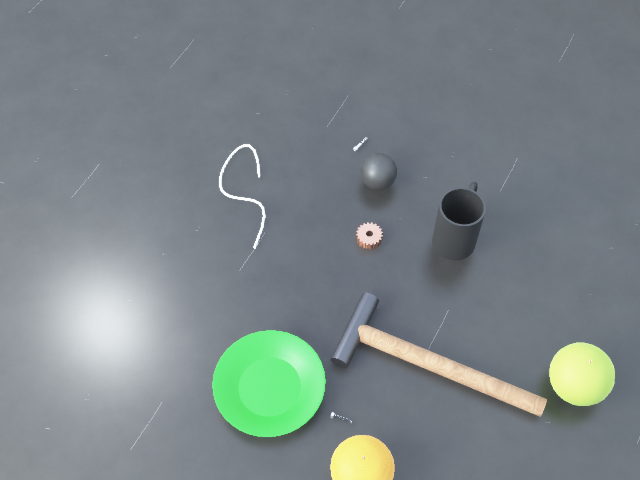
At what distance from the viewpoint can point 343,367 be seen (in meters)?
1.176

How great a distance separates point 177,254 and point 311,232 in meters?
0.204

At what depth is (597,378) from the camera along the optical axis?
1.092m

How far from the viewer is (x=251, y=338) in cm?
118.3

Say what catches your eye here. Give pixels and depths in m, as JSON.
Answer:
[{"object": "plate", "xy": [268, 383], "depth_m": 1.165}, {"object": "hammer", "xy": [425, 359], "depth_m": 1.160}]

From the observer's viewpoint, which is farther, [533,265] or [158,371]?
[533,265]

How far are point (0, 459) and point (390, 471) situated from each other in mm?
511

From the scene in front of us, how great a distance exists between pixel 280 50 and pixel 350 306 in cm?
50.9

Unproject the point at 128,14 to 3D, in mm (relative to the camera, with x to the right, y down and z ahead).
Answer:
(-344, -405, 1531)

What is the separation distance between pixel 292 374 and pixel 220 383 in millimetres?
99

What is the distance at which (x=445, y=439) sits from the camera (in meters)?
1.127

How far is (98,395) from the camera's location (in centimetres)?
116.3

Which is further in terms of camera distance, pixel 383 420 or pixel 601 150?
pixel 601 150

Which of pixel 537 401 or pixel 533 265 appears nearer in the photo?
pixel 537 401

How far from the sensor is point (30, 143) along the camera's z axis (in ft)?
4.542

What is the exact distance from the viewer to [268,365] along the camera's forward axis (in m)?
1.179

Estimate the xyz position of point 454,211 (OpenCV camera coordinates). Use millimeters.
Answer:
(200, -42, 1266)

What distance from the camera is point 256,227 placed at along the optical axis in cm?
129.9
